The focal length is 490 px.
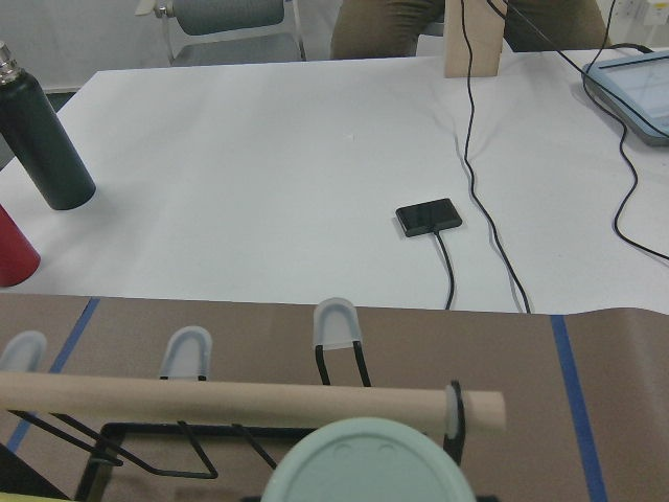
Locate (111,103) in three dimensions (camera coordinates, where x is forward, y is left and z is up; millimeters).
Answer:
(938, 432, 290)

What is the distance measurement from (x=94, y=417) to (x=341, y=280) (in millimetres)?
403

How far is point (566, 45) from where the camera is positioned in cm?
101.6

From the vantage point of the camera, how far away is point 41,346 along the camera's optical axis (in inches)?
8.50

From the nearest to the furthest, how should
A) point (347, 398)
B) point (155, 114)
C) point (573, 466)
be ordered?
point (347, 398) → point (573, 466) → point (155, 114)

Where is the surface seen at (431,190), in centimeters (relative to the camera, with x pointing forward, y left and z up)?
(66.5, -13.2, 8.5)

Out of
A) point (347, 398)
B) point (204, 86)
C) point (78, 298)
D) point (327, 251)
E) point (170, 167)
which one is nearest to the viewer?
point (347, 398)

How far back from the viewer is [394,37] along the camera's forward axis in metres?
1.034

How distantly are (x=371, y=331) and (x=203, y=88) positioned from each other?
0.730 meters

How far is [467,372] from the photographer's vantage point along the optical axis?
35.8cm

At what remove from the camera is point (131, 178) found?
750 mm

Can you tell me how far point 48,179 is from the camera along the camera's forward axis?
0.673m

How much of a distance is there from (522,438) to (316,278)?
0.305m

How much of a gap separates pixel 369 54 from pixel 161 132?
0.470 metres

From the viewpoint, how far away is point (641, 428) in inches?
12.49

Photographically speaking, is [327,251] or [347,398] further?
[327,251]

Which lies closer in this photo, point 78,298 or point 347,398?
point 347,398

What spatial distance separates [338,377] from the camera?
365mm

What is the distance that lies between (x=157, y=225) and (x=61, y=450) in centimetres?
37.2

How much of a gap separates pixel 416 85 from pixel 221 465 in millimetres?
739

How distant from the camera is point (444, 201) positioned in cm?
62.9

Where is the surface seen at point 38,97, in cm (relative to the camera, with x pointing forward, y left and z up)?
(61.7, 37.8, 19.8)
